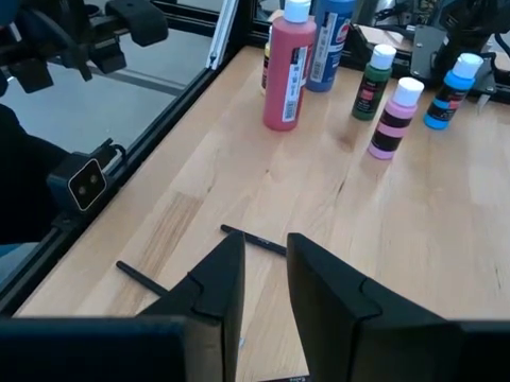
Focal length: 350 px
<question>Estimate the camera-relative 3D coordinates of the pink bottle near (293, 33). Units: centimetres. Axes: x right, y down, z forward.</question>
<answer>(6.2, -16.9, 37.4)</answer>
